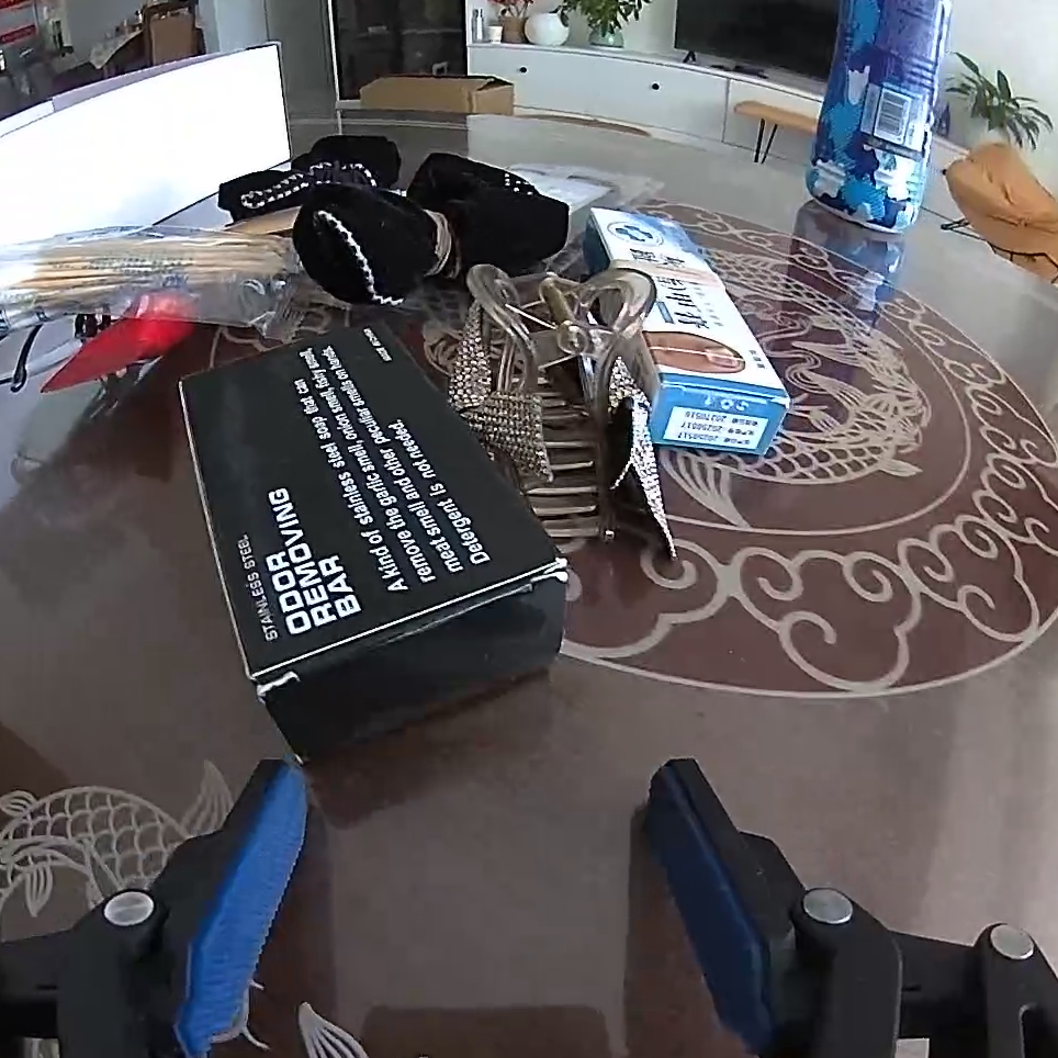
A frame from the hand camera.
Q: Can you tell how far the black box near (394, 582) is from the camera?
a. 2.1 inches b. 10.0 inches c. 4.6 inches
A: c. 4.6 inches
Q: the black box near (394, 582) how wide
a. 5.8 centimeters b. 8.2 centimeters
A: a. 5.8 centimeters
